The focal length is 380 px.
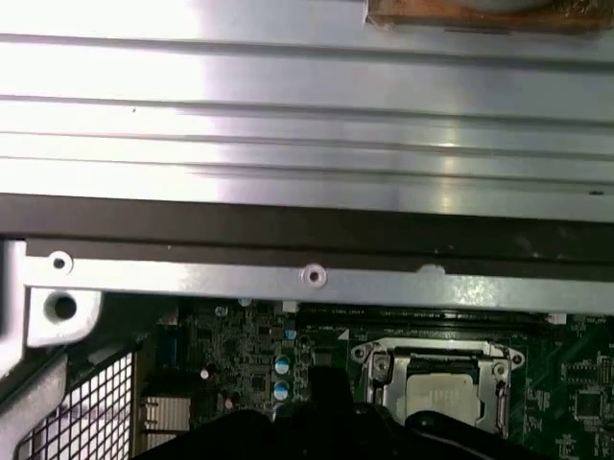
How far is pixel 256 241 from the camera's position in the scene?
0.07 metres

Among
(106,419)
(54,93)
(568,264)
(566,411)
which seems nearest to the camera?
(568,264)

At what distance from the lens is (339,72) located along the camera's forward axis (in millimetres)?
247

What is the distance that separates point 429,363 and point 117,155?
23.2 centimetres

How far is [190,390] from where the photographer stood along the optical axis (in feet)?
0.66

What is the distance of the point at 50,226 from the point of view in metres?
0.07

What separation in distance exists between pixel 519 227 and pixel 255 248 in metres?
0.05

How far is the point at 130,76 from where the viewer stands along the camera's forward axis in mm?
245

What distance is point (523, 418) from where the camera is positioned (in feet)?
0.73

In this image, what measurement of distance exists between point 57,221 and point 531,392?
25.6cm

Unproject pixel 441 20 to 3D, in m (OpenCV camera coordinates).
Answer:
(0.087, -0.137, 0.241)

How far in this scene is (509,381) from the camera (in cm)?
21.9

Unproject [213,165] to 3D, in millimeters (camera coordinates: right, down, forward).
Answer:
(-60, -45, 248)

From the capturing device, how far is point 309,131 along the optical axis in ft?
0.82

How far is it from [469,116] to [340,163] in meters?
0.09

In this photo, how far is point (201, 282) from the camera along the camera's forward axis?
0.07 m

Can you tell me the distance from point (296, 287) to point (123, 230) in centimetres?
3.5

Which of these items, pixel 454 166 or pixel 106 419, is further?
pixel 454 166

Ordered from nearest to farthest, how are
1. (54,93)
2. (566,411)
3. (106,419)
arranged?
(106,419) → (566,411) → (54,93)

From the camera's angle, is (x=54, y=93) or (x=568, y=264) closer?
(x=568, y=264)

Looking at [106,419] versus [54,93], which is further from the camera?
[54,93]

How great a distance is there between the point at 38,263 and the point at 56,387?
35 mm

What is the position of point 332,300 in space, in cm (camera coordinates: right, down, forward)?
(0.5, 1.3, 7.5)
